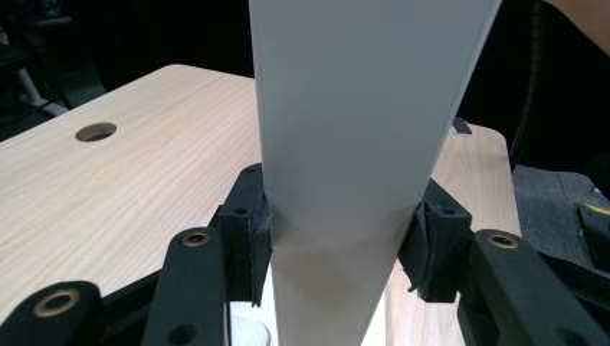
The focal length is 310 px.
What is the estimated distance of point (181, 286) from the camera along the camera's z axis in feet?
0.183

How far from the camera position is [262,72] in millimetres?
62

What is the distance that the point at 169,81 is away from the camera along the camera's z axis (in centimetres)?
55.5

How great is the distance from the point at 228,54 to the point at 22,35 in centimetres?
93.1

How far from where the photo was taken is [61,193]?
1.066 ft

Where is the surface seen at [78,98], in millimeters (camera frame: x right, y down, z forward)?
(-1304, -429, 1783)

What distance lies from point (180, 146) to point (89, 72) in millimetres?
2205

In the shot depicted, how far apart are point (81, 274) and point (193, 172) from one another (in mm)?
147

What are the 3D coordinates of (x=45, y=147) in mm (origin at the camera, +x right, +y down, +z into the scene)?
(-325, -32, 387)

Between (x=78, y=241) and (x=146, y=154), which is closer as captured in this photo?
(x=78, y=241)

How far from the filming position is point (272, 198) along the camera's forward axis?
0.083m

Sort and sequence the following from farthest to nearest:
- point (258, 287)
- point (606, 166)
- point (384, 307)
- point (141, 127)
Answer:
point (141, 127)
point (606, 166)
point (384, 307)
point (258, 287)

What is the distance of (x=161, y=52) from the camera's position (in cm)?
129.4

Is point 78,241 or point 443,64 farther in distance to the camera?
point 78,241

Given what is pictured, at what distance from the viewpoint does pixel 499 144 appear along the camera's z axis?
42.1 cm

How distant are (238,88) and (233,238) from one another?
0.501m

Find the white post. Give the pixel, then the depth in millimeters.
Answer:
[360,144], 70 millimeters

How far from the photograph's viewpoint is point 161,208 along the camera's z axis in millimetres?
314
